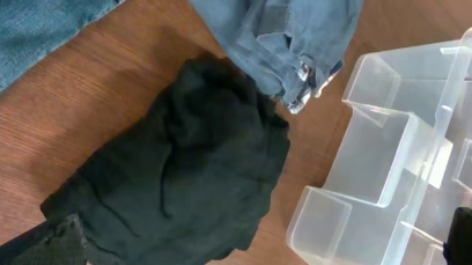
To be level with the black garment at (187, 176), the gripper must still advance 14.6 centimeters.
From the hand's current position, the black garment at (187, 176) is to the left.
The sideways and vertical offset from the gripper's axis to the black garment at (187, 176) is 5.8 centimeters left and 9.7 centimeters down.
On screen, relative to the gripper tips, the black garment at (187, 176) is higher.
